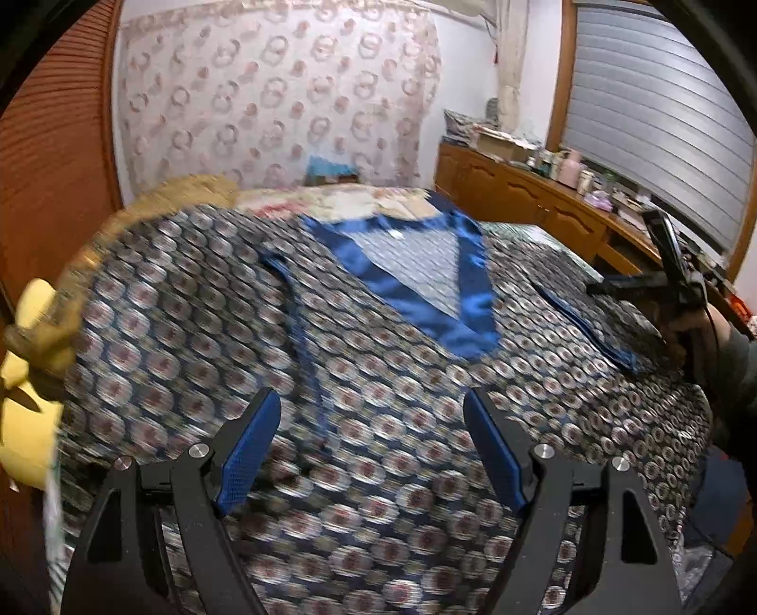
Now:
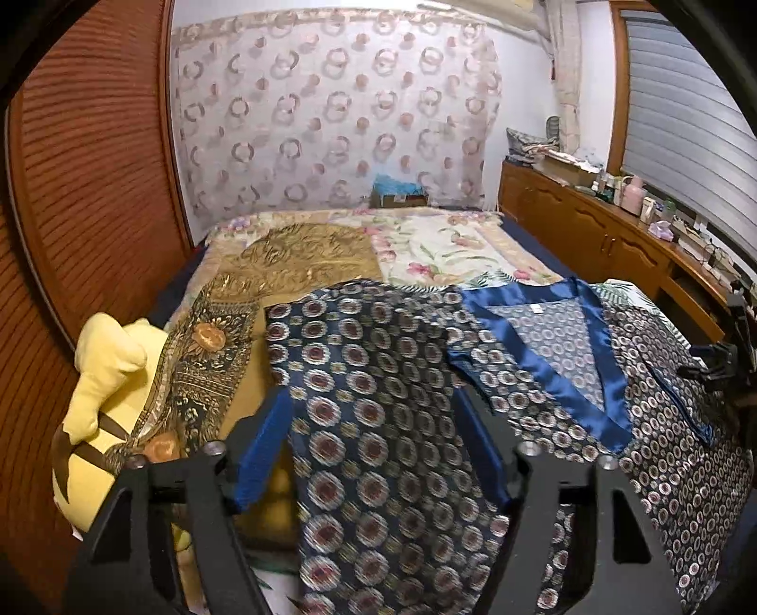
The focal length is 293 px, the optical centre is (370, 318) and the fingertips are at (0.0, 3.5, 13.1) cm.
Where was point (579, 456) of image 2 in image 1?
[407, 356]
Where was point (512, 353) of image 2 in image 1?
[348, 265]
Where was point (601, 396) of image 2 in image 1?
[455, 305]
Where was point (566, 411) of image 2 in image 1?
[401, 314]
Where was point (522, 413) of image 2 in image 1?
[341, 312]
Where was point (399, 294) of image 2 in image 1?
[233, 216]
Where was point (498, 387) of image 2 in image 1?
[318, 287]
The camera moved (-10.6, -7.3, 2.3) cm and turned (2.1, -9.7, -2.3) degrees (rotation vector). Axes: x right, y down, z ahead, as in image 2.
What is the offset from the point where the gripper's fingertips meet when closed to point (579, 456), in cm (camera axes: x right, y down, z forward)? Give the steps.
Match in image 1: (407, 356)
Lens distortion: too large to triangulate
Depth ~ 16.6 cm
Right of the camera ~ 16.3 cm
Down from the camera ~ 10.8 cm
Offset = (right, down, depth) - fingertips = (16.3, 10.8, 16.6) - (0.0, 3.5, 13.1) = (16.3, 7.3, 3.5) cm
Between the fingers? no
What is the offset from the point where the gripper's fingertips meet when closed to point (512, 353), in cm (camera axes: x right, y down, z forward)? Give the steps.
Match in image 1: (348, 265)
Lens distortion: too large to triangulate
Depth ~ 24.6 cm
Right of the camera ~ 13.0 cm
Down from the camera ~ 3.2 cm
Offset = (right, down, depth) - fingertips = (13.0, 3.2, 24.6) - (0.0, 3.5, 13.1) = (13.0, -0.3, 11.5) cm
Between the fingers? no
